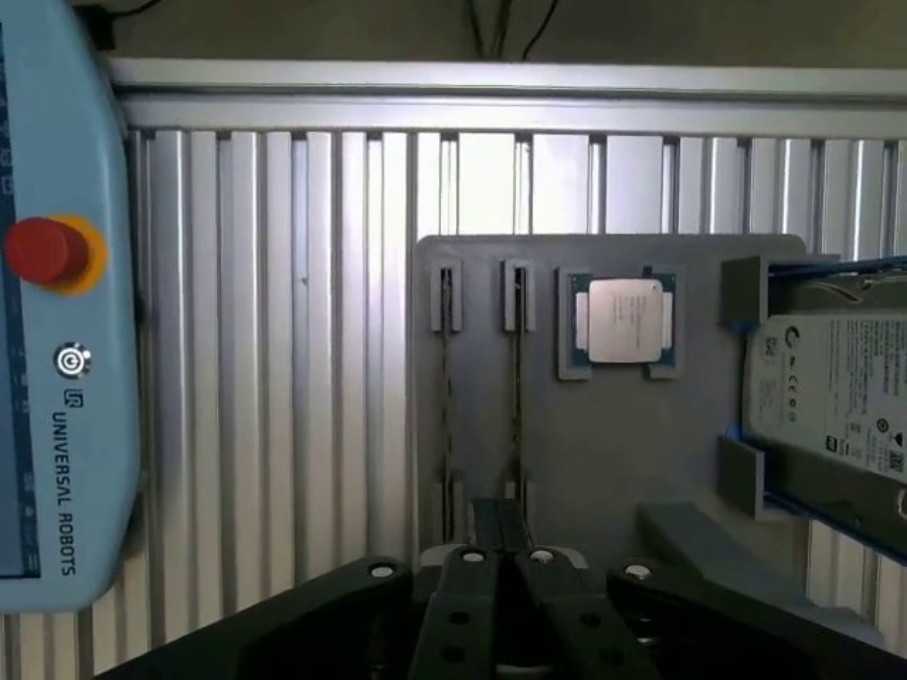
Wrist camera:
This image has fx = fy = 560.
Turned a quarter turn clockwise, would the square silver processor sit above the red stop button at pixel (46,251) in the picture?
no

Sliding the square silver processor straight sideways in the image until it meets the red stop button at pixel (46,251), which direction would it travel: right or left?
left

